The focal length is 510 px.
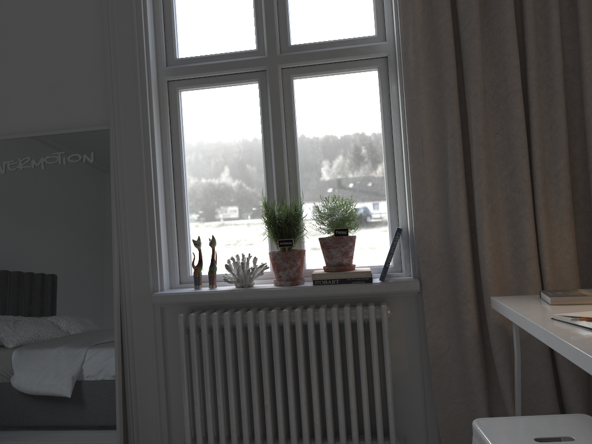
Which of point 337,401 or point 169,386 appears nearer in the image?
point 337,401

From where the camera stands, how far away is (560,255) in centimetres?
184

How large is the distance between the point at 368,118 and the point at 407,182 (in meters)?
0.35

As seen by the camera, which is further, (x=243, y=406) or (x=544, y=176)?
(x=243, y=406)

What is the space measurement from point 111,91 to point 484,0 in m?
1.56

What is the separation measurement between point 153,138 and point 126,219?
37 cm

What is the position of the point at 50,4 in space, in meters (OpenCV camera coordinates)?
(-1.10, -0.96, 2.29)

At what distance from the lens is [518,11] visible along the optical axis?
6.41ft

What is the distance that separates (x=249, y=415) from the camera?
2.05m

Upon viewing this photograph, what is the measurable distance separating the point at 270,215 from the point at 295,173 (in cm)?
26

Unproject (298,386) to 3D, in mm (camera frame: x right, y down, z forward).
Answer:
(11, 685, 2113)

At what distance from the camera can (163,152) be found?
228cm

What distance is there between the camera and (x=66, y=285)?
2.19 metres

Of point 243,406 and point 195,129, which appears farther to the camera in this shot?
point 195,129

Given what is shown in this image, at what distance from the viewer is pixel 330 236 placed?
2076 millimetres

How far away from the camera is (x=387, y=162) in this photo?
2.17 m

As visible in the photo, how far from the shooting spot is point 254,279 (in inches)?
83.0

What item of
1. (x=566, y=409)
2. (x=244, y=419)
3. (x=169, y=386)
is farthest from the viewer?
(x=169, y=386)

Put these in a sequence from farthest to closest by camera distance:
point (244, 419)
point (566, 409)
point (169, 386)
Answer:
1. point (169, 386)
2. point (244, 419)
3. point (566, 409)

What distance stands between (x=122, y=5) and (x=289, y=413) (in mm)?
1838

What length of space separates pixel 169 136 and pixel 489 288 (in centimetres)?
147

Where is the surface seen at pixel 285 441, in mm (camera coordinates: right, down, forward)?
(-40, 869, 2009)

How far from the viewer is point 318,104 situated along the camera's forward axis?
2.23 m
